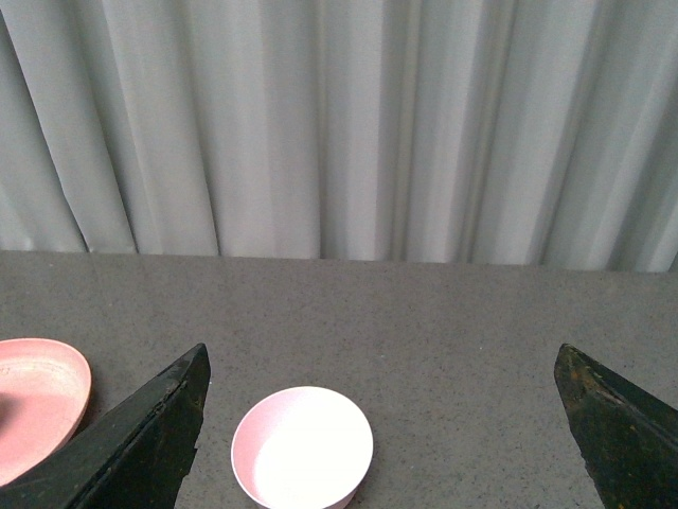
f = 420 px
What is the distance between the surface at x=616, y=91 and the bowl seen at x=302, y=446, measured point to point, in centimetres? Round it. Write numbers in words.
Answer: Sixty-two centimetres
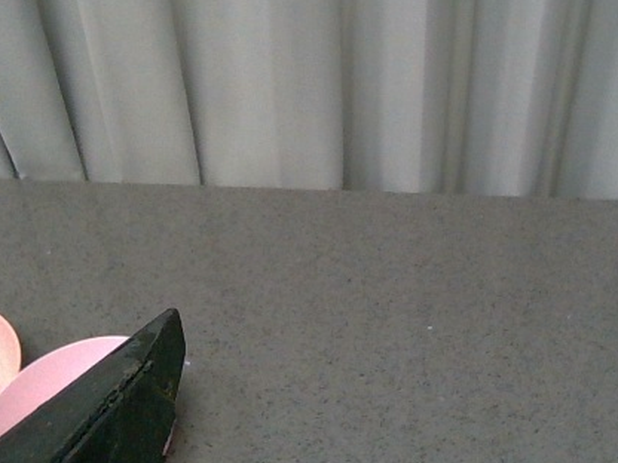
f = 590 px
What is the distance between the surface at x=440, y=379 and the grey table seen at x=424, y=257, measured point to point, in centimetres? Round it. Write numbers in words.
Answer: Sixteen centimetres
